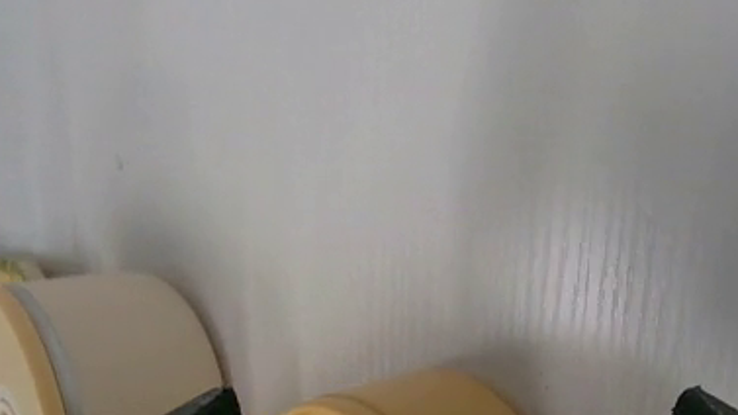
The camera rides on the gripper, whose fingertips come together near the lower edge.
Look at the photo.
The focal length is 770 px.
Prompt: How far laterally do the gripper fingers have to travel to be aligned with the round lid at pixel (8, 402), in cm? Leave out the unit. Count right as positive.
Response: -18.2

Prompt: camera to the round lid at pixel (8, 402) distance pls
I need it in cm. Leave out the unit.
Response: 30.5

